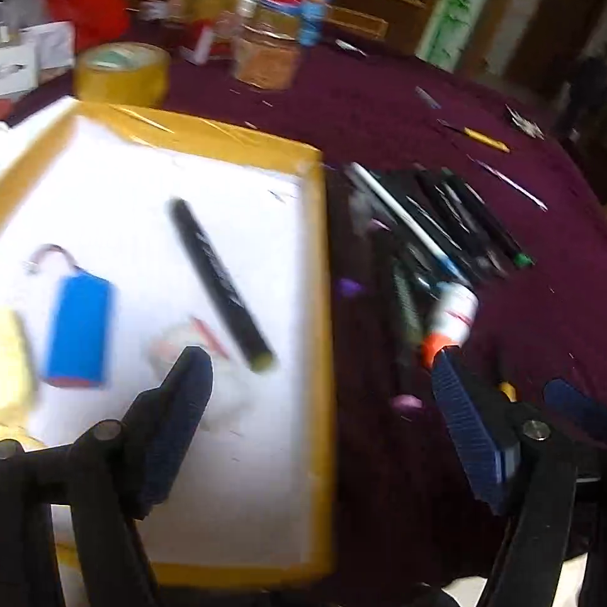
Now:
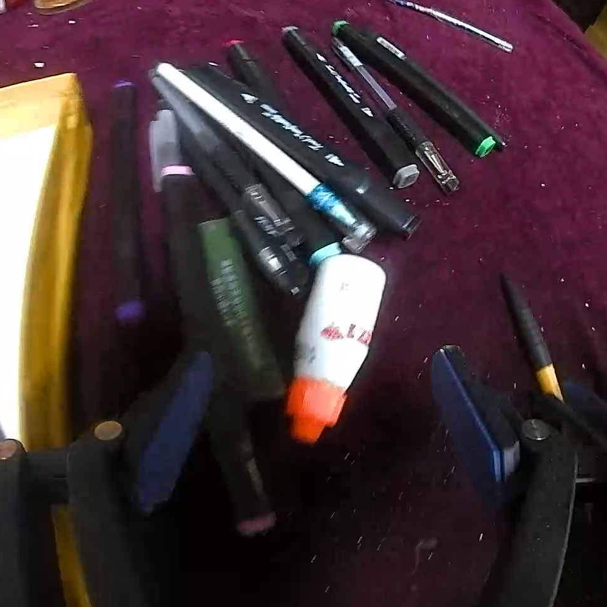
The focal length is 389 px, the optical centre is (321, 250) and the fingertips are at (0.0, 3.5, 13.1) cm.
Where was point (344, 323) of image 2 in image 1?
[459, 312]
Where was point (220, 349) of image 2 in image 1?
[396, 314]
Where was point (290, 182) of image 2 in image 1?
[427, 248]
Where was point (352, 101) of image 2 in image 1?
[455, 217]
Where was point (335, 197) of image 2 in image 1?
[451, 261]
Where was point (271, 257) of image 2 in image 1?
[420, 279]
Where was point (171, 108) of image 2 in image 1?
[361, 191]
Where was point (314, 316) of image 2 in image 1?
[445, 307]
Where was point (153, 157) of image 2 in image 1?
[352, 215]
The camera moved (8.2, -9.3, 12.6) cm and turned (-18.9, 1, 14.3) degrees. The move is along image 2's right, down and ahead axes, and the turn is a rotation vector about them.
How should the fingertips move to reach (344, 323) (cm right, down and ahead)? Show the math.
Same point in image 1: (459, 312)
Lens distortion: small
Without the rotation = (459, 312) rotated by (18.9, -1, -14.3) degrees = (449, 148)
Shift in y = 148 - 323 = -175 px
Pixels from centre = 148 - 250 = -102 px
Depth = (focal length · move down - pixels from centre · move ahead) / shift = (389 · (-9.3) - (-102) · 12.6) / (-175) = (-3617.7 - (-1285.2)) / (-175) = -2332.5 / (-175) = 13.3 cm
Right of the camera = (x - centre x) · depth / focal length = (344 - 321) · 13.3 / 389 = 0.8 cm
Down from the camera = (y - centre y) · depth / focal length = (323 - 250) · 13.3 / 389 = 2.5 cm
From the fingertips = (right, down, depth) - fingertips = (0.8, 2.5, 13.3) - (0.0, 3.5, 13.1) = (0.8, -1.0, 0.2) cm
Would closing now pinch that exact spot? yes
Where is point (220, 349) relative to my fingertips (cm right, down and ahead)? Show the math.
Same point in image 1: (396, 314)
Lens distortion: small
Without the rotation = (396, 314) rotated by (18.9, -1, -14.3) degrees = (387, 166)
Shift in y = 166 - 349 = -183 px
Pixels from centre = 166 - 250 = -84 px
Depth = (focal length · move down - pixels from centre · move ahead) / shift = (389 · (-9.3) - (-84) · 12.6) / (-183) = (-3617.7 - (-1058.4)) / (-183) = -2559.3 / (-183) = 14.0 cm
Right of the camera ≈ -3.8 cm
Down from the camera ≈ 3.7 cm
From the fingertips = (right, down, depth) - fingertips = (-3.8, 3.7, 14.0) - (0.0, 3.5, 13.1) = (-3.8, 0.2, 0.9) cm
Would closing now pinch that exact spot? maybe
